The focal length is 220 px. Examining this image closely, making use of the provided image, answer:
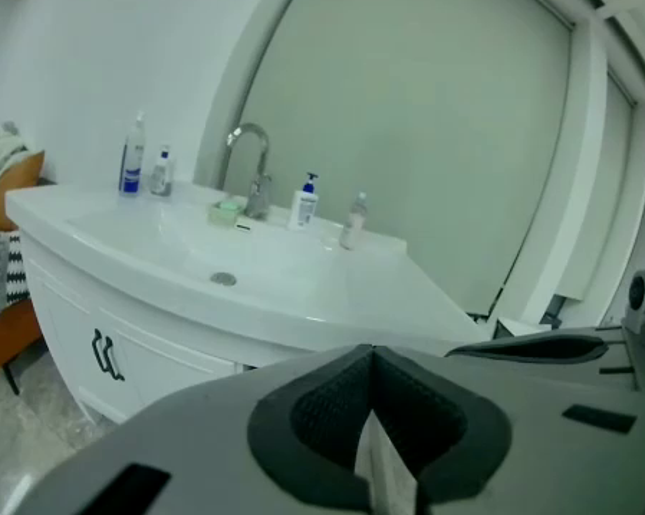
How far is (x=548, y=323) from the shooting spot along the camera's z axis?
1.139 meters

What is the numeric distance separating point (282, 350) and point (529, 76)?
152.2 cm

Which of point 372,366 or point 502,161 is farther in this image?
point 502,161

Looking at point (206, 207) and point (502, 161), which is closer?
point (206, 207)

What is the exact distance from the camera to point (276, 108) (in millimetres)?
739

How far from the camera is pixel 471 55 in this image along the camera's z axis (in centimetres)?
57.9

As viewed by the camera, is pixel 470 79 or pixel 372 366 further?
pixel 470 79

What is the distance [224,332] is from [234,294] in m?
0.090

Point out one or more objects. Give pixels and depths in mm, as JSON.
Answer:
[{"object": "sink", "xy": [244, 266], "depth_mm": 589}]

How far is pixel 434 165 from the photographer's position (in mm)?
779

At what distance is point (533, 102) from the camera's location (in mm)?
607

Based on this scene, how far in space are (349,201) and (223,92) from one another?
24.27 inches

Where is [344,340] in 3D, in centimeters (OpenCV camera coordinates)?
(2.3, 10.0, 25.2)

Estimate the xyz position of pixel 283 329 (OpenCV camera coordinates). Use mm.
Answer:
(-46, 83, 250)

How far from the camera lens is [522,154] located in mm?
714

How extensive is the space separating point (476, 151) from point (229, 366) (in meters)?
1.124

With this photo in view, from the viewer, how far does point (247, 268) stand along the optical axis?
589 mm

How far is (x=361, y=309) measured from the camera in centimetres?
31.0
